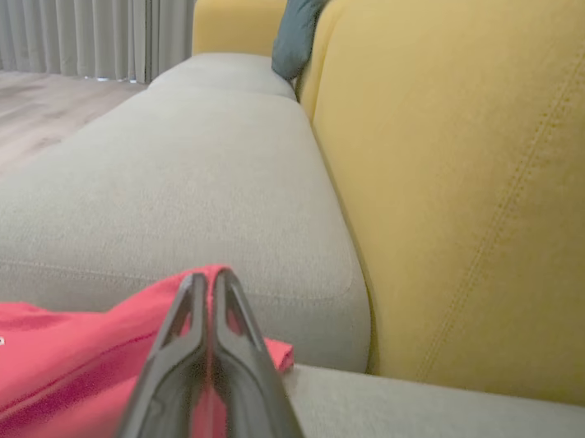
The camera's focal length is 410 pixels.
What is the distance between the camera and the spot at pixel x=480, y=395?
A: 0.19 m
B: 1.05 m
C: 0.60 m
D: 0.34 m
D
Depth estimate for the spot at pixel x=330, y=363, please.
A: 0.22 m
B: 0.45 m
C: 0.32 m
B
How far does the spot at pixel x=480, y=395 sit from the spot at pixel x=330, y=363?
A: 0.07 m
B: 0.15 m
B
Can you tell how much farther the camera is from the spot at pixel x=224, y=221 than from the spot at pixel x=61, y=244?
A: 0.08 m
B: 0.04 m
C: 0.02 m
D: 0.01 m
A
In terms of distance from the camera, by what margin does the spot at pixel x=308, y=98 exceed the spot at pixel x=398, y=223?
A: 0.98 m
B: 7.75 m
C: 1.95 m
D: 3.89 m
A
Let me know the depth of the spot at pixel x=280, y=155.
A: 0.79 m
B: 1.49 m
A
how far the spot at pixel x=398, y=223 from the spot at pixel x=280, y=155
A: 0.12 m
B: 0.36 m
C: 0.21 m
D: 0.07 m
B
